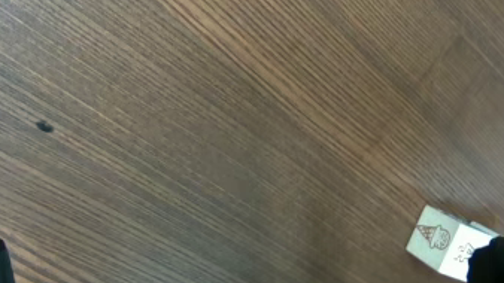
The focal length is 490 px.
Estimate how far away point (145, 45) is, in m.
0.216
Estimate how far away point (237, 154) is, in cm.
24.1
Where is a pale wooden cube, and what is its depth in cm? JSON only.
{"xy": [446, 240], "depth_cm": 26.8}
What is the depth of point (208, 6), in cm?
22.4
